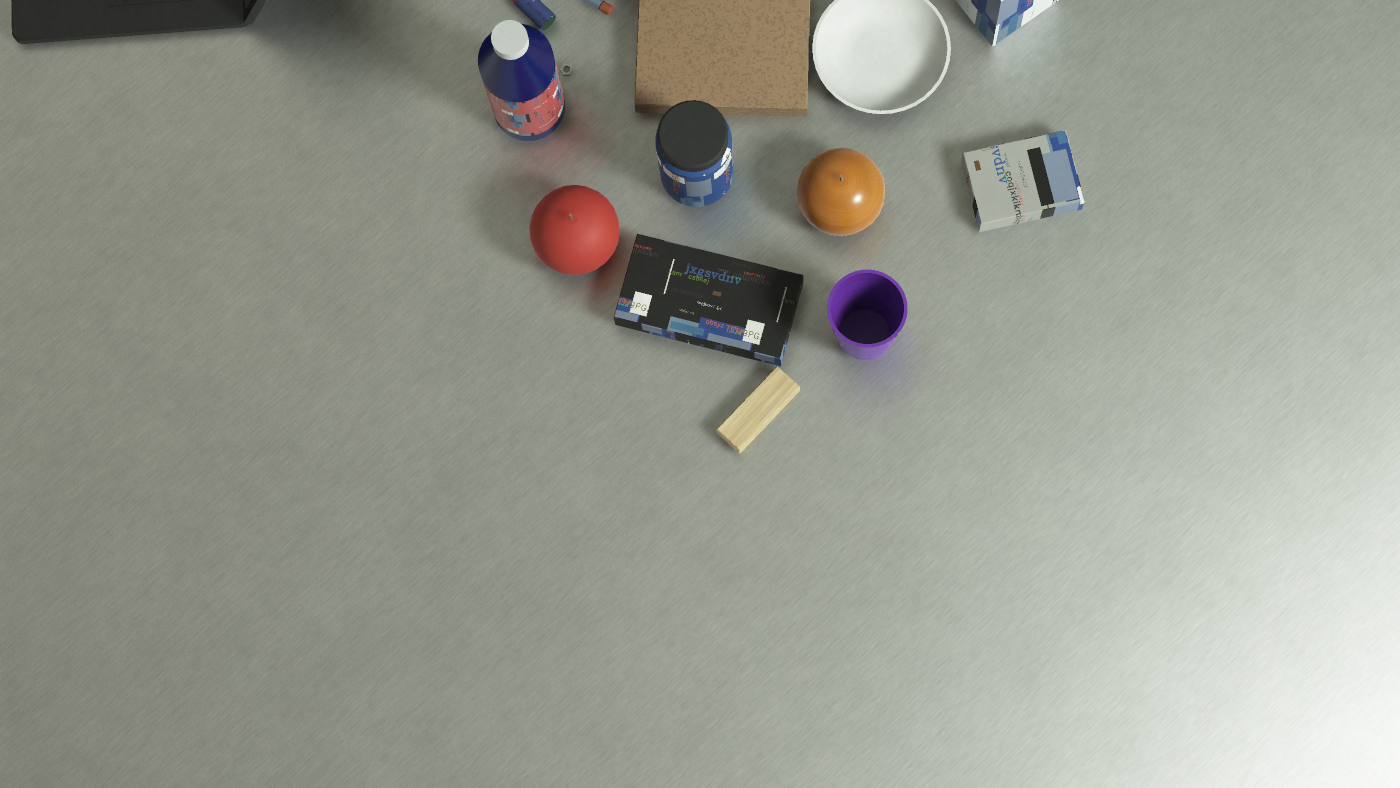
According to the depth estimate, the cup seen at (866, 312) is 2.52 meters from the camera.
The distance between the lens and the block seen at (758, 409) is 2.49 meters.
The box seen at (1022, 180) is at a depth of 2.52 meters.
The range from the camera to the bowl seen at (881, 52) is 2.57 meters.
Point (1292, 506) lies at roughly 2.47 meters from the camera.
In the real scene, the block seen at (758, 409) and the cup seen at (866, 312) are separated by 0.13 meters, point to point.
